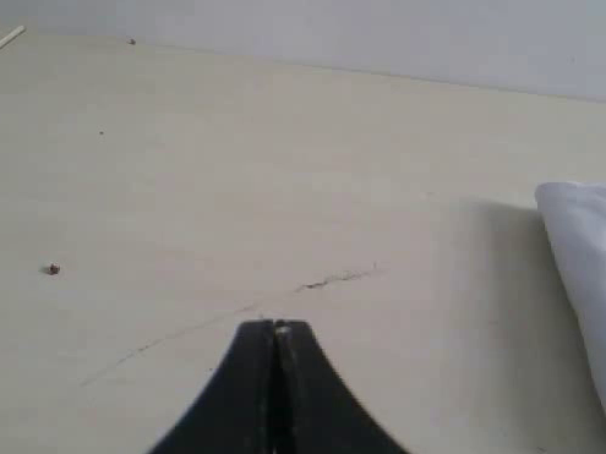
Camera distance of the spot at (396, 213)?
Looks like 46.0cm.
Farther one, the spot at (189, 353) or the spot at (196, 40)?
the spot at (196, 40)
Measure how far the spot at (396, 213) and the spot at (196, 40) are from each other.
Approximately 34.1cm.
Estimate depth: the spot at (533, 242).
Maybe 44.8cm.
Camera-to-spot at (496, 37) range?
63.5cm from the camera.
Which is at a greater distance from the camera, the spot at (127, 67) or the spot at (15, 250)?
The farther one is the spot at (127, 67).
